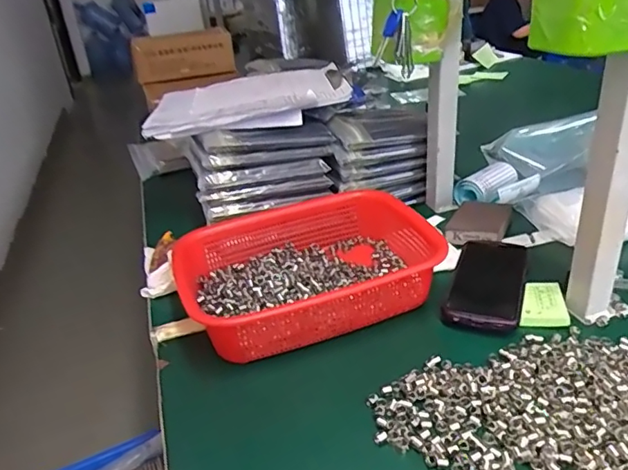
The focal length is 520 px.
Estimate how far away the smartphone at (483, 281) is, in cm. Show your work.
Opposite edges: (484, 241), (485, 331)
Physical size parallel to the image plane ≈ 10.4 cm
Size in pixels = √((485 − 484)² + (331 − 241)²) = 90 px
Distance from the camera = focal length × physical size / size in pixels = 520 × 10.4 / 90 = 60.1 cm
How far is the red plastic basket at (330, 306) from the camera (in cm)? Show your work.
Opposite edges: (185, 311), (447, 241)
Physical size parallel to the image plane ≈ 31.4 cm
Size in pixels = √((447 − 185)² + (311 − 241)²) = 271 px
Distance from the camera = focal length × physical size / size in pixels = 520 × 31.4 / 271 = 60.3 cm
